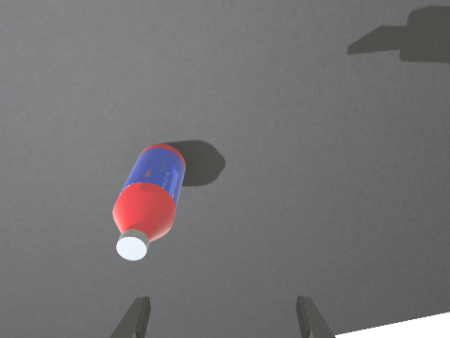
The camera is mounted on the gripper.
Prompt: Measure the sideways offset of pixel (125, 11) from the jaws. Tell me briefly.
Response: Close to 0.116 m left.

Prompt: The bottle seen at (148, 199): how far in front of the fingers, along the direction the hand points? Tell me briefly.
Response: About 0.236 m.

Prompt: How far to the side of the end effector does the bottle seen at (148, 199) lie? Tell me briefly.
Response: Just about 0.086 m left.

